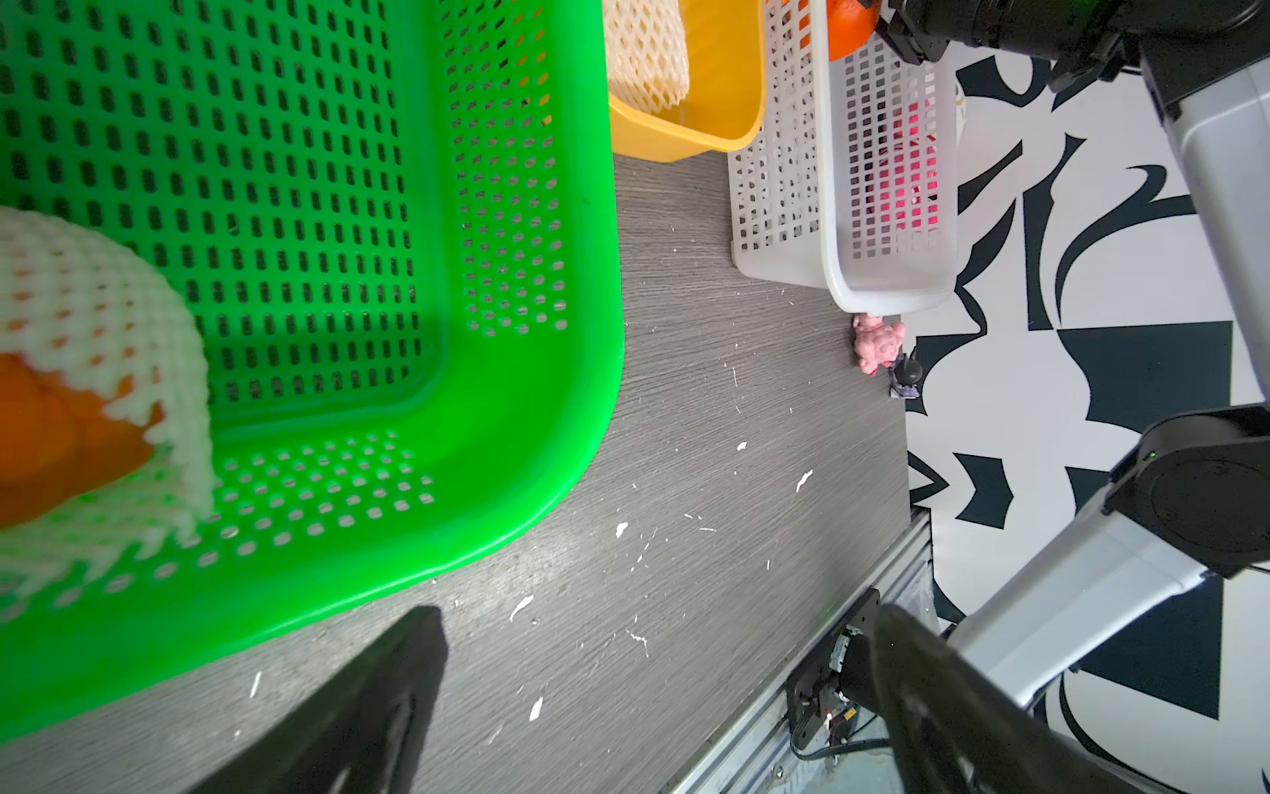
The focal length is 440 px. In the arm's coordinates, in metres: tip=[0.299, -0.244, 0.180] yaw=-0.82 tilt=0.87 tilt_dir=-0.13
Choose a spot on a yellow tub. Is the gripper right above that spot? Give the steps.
Yellow tub: pixel (716, 59)
Where the gripper would land: (511, 555)
Offset right in the image ≈ 0.162 m
Offset up in the image ≈ 0.259 m
Image right, in the arm's axes = (cos(yaw), sin(yaw)) = (cos(-0.82), sin(-0.82)) = (0.682, -0.731)
Image up, in the arm's axes = (-sin(yaw), cos(yaw)) = (0.731, 0.682)
Move = offset right × image right + offset up × image up = 0.162 × (0.682, -0.731) + 0.259 × (0.731, 0.682) = (0.300, 0.058) m
Target = tip + move = (0.299, -0.244) + (0.300, 0.058) = (0.599, -0.186) m
Length of the move = √(0.300² + 0.058²) = 0.306 m
Lined up (within 0.02 m)? 0.306 ≥ 0.02, so no
